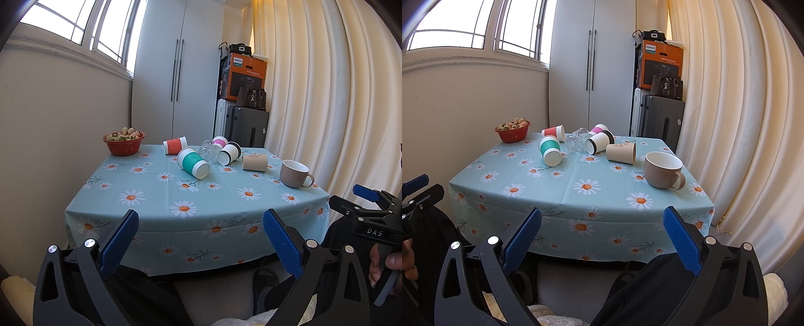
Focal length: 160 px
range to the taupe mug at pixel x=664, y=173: 0.343 m.
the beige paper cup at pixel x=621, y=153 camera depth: 0.471 m.
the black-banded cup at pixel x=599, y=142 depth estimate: 0.533 m.
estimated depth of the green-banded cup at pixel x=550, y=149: 0.436 m.
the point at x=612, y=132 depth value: 1.886 m.
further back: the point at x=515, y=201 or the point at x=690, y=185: The point at x=690, y=185.
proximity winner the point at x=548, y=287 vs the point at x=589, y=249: The point at x=589, y=249.
